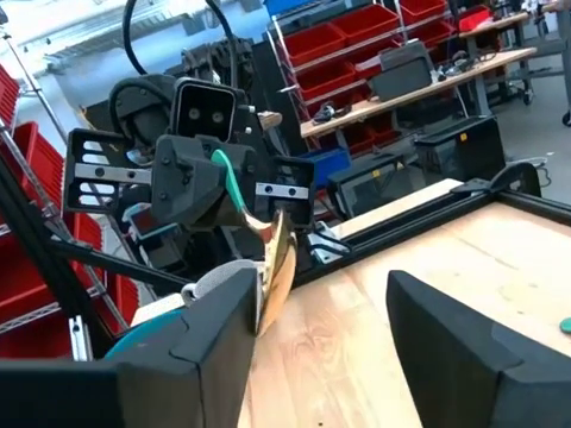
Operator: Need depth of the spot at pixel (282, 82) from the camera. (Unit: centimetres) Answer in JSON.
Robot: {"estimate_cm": 370.0}
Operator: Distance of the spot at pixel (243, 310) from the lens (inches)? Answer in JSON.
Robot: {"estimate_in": 3.2}
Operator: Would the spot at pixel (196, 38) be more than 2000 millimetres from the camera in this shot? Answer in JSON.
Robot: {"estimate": true}
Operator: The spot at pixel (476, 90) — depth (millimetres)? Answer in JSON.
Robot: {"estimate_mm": 3041}
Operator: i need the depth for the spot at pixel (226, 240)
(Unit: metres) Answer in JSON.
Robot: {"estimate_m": 2.801}
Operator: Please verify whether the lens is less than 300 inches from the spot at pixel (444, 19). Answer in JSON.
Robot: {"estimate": true}
